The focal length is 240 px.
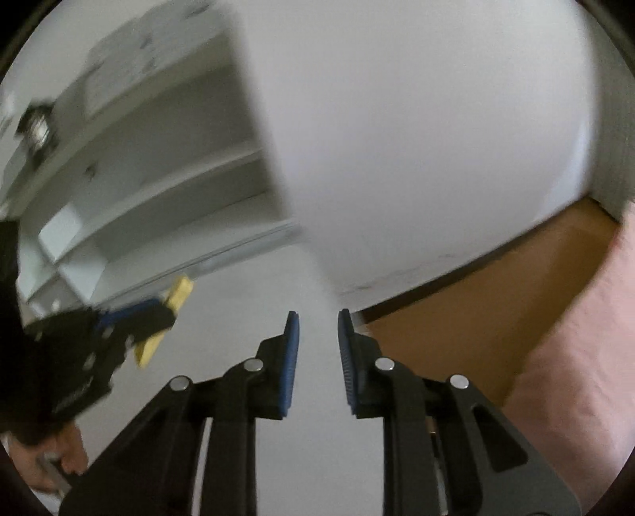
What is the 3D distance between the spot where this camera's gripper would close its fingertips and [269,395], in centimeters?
6.1

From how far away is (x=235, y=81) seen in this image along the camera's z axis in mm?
413

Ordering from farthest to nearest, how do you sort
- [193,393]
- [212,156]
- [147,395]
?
1. [212,156]
2. [147,395]
3. [193,393]

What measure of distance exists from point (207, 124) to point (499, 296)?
1277 mm

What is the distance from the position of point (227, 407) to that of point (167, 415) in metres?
0.024

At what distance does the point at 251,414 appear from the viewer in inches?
2.46

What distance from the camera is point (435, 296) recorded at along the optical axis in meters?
1.007

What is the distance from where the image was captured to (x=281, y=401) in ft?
0.229

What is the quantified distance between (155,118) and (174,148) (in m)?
0.094

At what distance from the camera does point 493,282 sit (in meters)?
0.950

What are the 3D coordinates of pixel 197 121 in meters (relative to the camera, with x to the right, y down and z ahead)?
(-0.282, -0.315, 0.437)

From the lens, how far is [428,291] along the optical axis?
3.377ft

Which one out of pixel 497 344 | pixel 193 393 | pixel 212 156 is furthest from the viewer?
pixel 497 344

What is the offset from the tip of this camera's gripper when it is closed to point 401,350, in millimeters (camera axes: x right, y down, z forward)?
(324, 329, 754)

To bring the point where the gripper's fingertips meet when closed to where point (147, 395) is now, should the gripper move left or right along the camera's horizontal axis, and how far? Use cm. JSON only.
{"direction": "left", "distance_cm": 24.2}

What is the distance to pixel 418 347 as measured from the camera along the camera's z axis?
0.869 meters

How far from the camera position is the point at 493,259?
103.3 centimetres

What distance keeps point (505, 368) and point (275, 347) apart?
1.024 metres

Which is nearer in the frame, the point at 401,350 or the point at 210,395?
the point at 210,395

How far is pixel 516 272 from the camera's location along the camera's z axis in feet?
3.083

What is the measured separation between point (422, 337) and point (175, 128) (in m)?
1.082

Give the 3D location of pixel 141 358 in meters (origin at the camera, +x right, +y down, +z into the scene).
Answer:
(-0.136, 0.076, 0.135)

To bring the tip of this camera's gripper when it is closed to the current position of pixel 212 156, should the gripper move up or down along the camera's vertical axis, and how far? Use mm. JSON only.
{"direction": "up", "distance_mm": 280}

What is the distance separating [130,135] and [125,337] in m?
0.535

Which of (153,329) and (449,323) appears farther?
(449,323)

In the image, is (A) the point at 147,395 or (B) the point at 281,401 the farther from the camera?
(A) the point at 147,395

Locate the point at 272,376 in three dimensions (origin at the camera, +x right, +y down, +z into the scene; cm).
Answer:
(-1.8, 4.3, 8.1)
